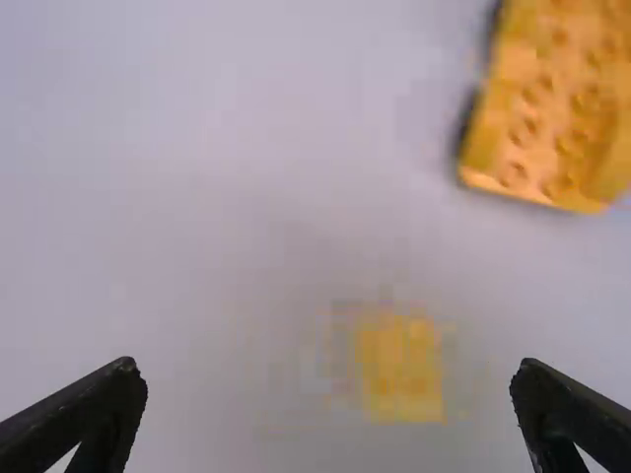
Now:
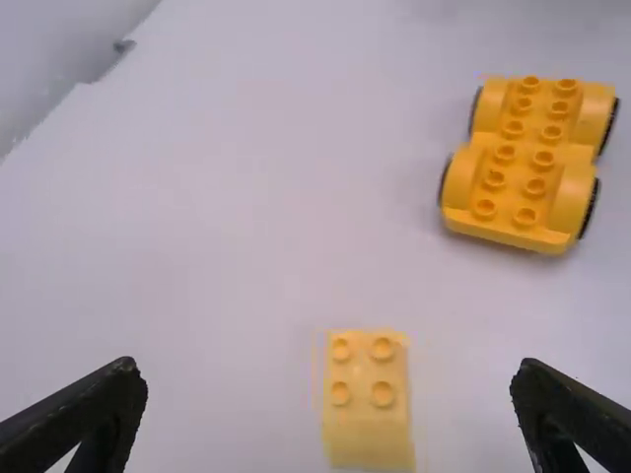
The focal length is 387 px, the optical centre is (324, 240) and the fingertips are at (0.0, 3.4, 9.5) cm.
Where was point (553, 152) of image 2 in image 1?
[601, 83]
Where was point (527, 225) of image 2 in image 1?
[561, 192]
